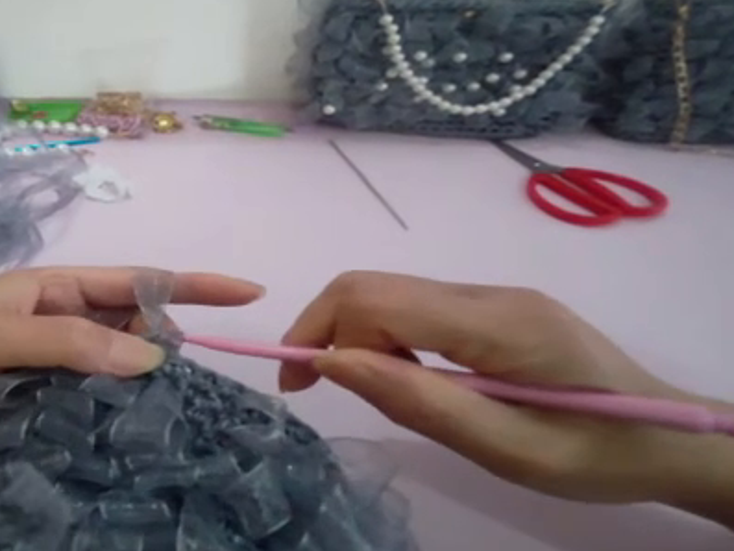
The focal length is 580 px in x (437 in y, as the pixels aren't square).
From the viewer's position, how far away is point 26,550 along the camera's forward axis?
4.95 inches

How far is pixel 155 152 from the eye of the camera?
46.0cm

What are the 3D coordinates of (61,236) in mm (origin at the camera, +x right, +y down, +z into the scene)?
(-204, -34, 358)

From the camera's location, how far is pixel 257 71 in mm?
490

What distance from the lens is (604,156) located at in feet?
1.810

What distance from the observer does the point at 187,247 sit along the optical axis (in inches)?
14.83

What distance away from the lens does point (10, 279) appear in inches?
7.05

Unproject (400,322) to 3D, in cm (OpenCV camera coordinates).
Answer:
(0.7, 1.6, 16.9)

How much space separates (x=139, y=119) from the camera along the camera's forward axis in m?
0.466

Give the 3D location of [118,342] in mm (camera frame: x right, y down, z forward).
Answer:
(-75, 29, 170)

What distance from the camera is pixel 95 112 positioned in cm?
45.8

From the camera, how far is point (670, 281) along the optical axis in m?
0.421

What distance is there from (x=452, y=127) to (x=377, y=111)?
66 millimetres
